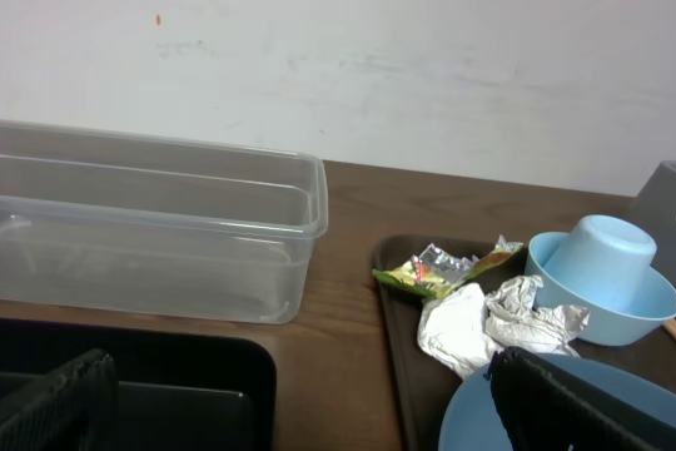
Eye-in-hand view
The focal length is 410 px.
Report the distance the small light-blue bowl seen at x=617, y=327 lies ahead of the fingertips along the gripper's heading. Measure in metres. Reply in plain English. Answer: The axial distance from the jaws to the small light-blue bowl is 0.182 meters.
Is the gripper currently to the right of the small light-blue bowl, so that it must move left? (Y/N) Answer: N
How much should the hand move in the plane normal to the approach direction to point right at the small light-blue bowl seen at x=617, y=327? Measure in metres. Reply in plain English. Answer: To line the gripper up with the small light-blue bowl seen at x=617, y=327 in its own frame, it should move 0.252 meters right and 0.141 meters down.
